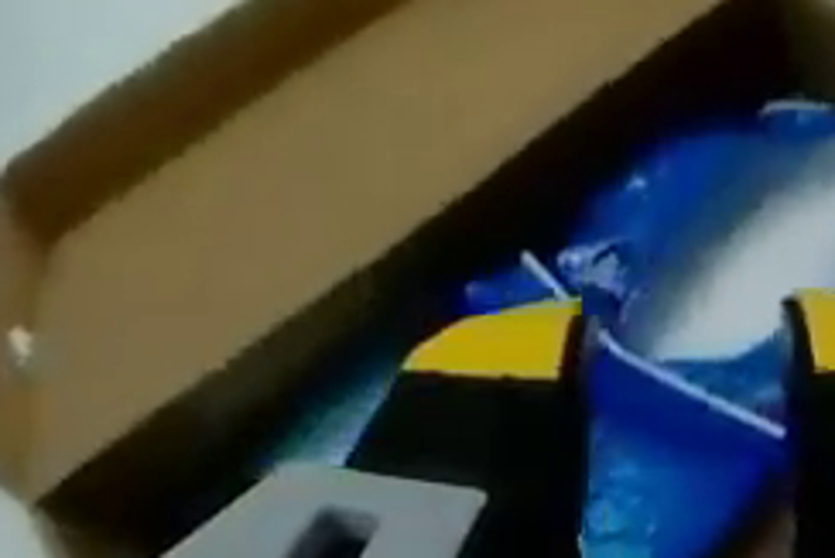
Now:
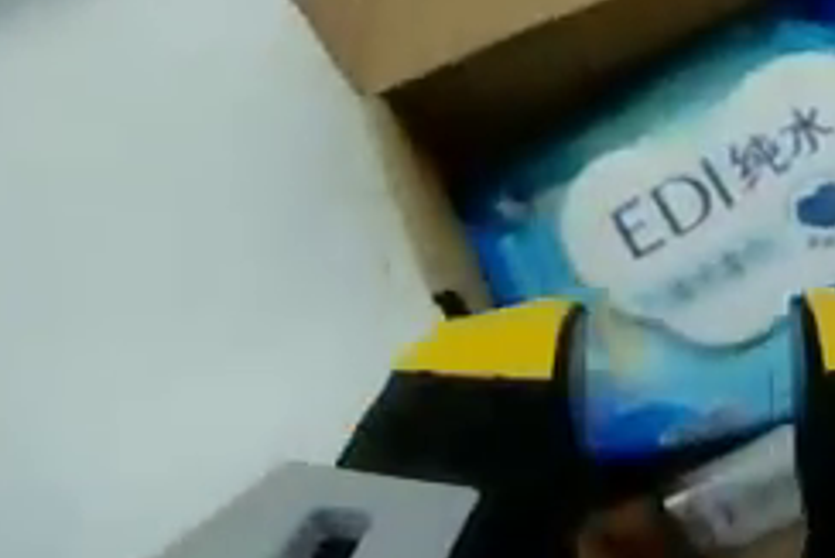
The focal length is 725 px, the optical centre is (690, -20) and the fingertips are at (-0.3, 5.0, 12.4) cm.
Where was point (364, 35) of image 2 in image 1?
[30, 405]
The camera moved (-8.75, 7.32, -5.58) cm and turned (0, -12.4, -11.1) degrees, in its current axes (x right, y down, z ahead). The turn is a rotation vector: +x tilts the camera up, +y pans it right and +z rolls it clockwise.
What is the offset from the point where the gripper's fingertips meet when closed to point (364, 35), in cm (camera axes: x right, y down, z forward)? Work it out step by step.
In image 1: (30, 405)
Lens distortion: too large to triangulate
Depth ≈ 22.0 cm
Right of the camera ≈ -10.7 cm
Down from the camera ≈ 1.8 cm
From the fingertips = (right, down, depth) - fingertips = (-10.7, 1.8, 22.0) - (-0.3, 5.0, 12.4) = (-10.4, -3.2, 9.6) cm
Between the fingers? no
